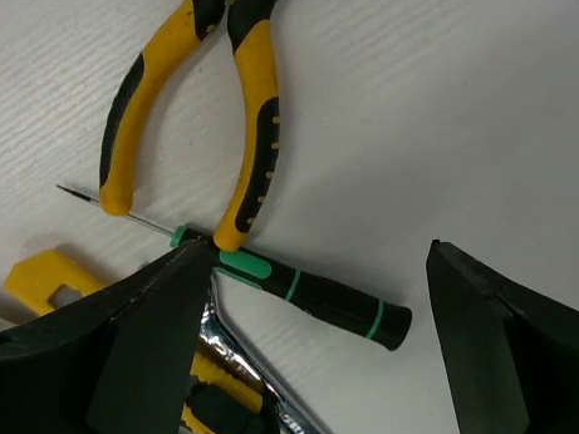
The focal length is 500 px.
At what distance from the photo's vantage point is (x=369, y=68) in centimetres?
17.8

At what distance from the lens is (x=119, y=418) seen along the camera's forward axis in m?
0.091

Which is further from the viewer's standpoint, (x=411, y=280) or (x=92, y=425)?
(x=411, y=280)

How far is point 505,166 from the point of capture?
7.31 inches

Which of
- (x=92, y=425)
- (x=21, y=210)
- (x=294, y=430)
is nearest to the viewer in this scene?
(x=92, y=425)

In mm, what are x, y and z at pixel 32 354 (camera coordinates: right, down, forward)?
(-35, 19, 70)

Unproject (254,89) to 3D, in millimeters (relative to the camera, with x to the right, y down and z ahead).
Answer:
(-12, -44, 168)

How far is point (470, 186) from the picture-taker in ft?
0.618

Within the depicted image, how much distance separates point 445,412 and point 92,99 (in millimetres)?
192

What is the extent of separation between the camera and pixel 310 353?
209mm

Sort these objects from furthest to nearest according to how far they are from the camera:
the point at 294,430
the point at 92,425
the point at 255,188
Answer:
the point at 294,430
the point at 255,188
the point at 92,425

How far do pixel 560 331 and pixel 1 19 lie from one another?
19.9 centimetres

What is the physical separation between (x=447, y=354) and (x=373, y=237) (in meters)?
0.075

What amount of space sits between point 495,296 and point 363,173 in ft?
0.327

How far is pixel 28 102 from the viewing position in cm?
18.5

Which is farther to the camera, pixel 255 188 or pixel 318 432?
pixel 318 432

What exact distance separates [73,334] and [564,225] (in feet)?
0.595

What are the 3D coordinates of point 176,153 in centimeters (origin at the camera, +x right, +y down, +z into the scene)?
(-4.3, -2.4, 18.9)

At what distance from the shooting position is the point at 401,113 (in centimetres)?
18.2

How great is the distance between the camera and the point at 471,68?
177mm

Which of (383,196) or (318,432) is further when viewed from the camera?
(318,432)

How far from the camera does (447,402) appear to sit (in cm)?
21.4

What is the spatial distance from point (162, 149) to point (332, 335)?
101 millimetres
